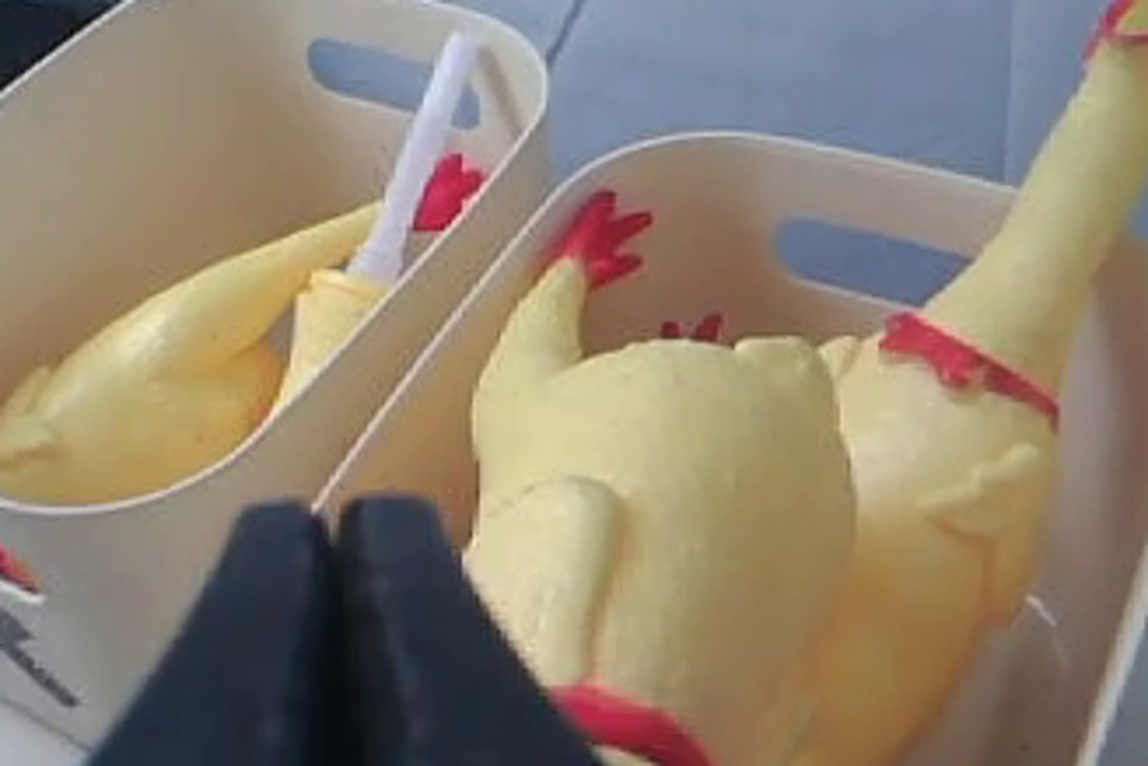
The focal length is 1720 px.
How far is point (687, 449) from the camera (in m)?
0.38
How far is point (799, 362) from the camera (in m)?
0.41
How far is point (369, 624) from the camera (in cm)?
9.8
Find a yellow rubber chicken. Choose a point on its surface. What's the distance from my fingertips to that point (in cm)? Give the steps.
Where the fingertips would meet: pixel (325, 623), depth ≈ 12.0 cm
Yellow rubber chicken: pixel (663, 533), depth ≈ 35.9 cm
Ahead = object depth − fingertip depth = 35.9 − 12.0 = 23.9 cm
Right of the fingertips ≈ 6.9 cm
Down from the fingertips ≈ 4.5 cm
Straight-line distance = √(ahead² + right² + down²) = √(23.9² + 6.9² + 4.5²) = 25.3 cm
